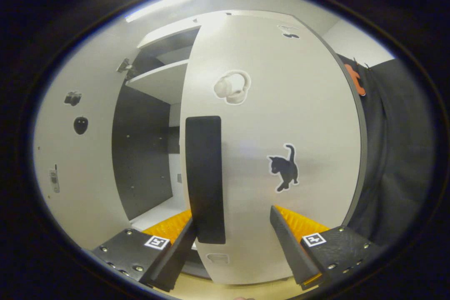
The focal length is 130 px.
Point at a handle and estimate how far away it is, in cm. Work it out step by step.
Pixel: (204, 179)
Endpoints: (186, 181), (222, 179)
Span in pixels = sqrt((222 - 186)^2 + (181 - 179)^2) = 36 px
Real span: about 3.2 cm
Distance from the camera = focal length * real span / span in pixels = 130 * 3.2 / 36 = 11.6 cm
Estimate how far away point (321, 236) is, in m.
0.060
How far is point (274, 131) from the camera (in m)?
0.137
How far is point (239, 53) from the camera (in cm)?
13.3
